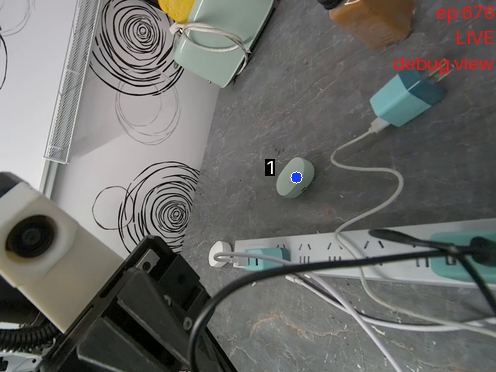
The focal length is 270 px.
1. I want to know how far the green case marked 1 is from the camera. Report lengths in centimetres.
39.7 centimeters
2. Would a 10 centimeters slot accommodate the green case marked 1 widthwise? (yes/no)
yes
